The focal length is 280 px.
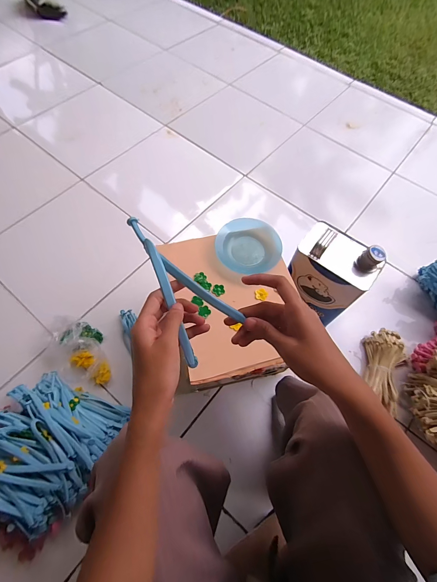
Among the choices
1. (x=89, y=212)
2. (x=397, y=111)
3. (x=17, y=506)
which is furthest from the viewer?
(x=397, y=111)

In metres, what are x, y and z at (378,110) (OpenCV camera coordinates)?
(0.700, -0.790, 1.242)

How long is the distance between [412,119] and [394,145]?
12.7cm

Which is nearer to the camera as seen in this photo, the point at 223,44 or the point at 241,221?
the point at 241,221

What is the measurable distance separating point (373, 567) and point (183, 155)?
3.824 ft

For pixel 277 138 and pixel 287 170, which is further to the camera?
pixel 287 170

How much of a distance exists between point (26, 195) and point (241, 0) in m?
1.954

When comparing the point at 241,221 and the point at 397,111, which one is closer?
the point at 241,221

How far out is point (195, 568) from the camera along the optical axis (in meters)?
0.288

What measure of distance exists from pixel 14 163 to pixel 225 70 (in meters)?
0.970

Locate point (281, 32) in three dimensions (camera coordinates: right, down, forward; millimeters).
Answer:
(394, -1632, 1786)

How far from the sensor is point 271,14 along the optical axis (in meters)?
1.830

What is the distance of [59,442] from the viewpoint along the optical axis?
0.532 metres

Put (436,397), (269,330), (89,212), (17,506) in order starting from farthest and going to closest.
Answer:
(89,212), (436,397), (17,506), (269,330)

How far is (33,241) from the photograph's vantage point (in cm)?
86.9

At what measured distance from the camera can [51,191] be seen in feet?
3.728

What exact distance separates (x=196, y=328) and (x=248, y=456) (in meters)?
0.456

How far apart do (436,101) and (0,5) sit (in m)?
2.251

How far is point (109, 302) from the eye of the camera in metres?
0.753

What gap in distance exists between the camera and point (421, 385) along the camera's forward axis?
62.1 cm

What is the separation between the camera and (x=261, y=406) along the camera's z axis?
0.666 m

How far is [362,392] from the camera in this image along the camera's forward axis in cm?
24.4

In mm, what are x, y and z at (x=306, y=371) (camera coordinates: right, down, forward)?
(80, 73, 255)
